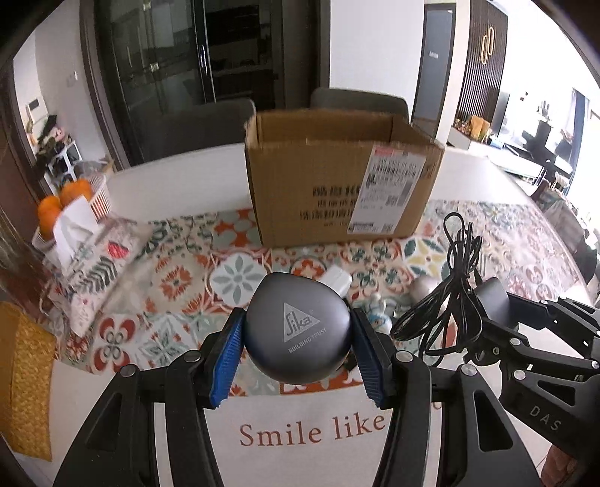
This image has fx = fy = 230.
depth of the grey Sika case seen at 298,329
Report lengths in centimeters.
9.9
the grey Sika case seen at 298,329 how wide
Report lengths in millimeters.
51
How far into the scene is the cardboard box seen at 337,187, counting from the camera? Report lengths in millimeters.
244
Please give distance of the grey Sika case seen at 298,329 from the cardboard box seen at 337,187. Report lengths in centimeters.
18.6
